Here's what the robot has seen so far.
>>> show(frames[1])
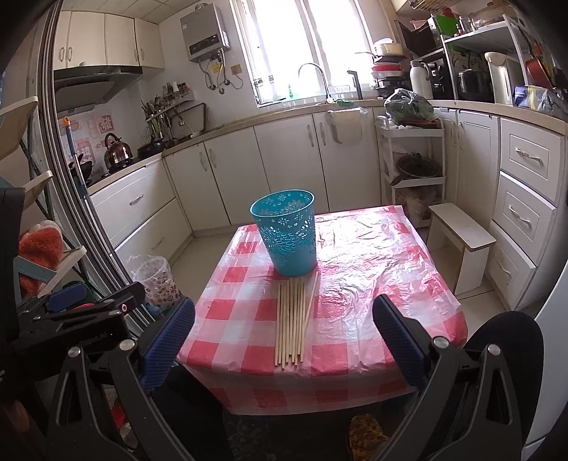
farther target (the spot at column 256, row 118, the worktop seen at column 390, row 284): The spot at column 256, row 118.
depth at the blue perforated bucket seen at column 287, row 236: 0.413 meters.
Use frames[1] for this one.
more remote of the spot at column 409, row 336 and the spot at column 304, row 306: The spot at column 304, row 306.
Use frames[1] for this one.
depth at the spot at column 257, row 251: 0.596 meters.
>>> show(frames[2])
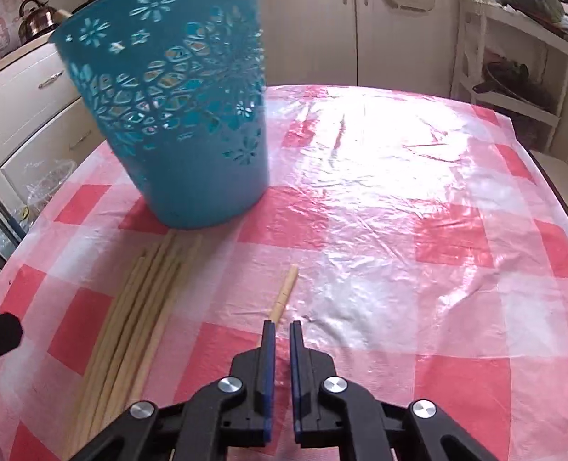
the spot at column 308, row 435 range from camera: 0.059 meters.
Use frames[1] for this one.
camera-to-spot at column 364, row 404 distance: 0.297 meters.
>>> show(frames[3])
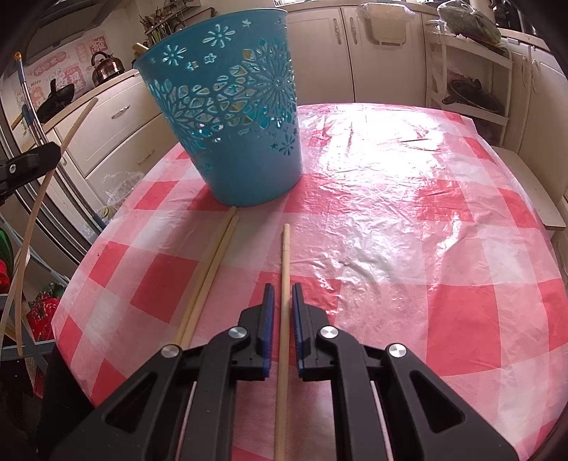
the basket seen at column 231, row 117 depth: 0.127 meters.
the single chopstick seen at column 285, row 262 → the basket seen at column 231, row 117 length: 0.106 meters.
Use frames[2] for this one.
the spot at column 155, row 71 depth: 0.103 meters.
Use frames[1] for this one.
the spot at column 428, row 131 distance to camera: 0.845 meters.
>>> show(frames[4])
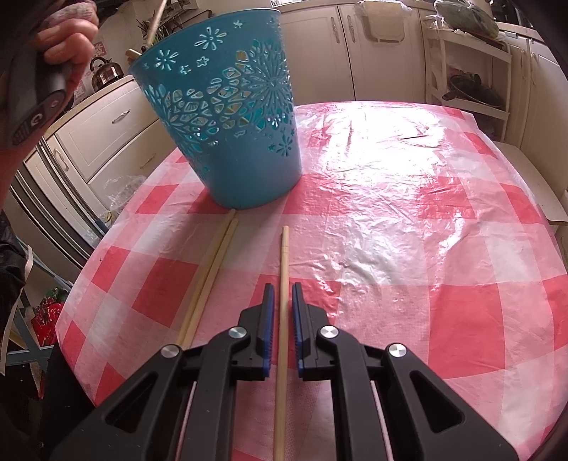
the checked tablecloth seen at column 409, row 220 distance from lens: 0.143 meters.
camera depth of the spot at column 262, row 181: 0.176 meters.
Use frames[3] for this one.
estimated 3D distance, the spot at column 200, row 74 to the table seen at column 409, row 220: 0.176 meters.
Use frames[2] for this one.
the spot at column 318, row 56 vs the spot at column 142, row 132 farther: The spot at column 318, row 56.
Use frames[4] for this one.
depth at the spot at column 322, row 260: 0.143 meters.
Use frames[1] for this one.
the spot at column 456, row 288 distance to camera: 0.710 meters.
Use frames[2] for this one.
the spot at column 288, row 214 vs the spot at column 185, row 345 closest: The spot at column 185, row 345.
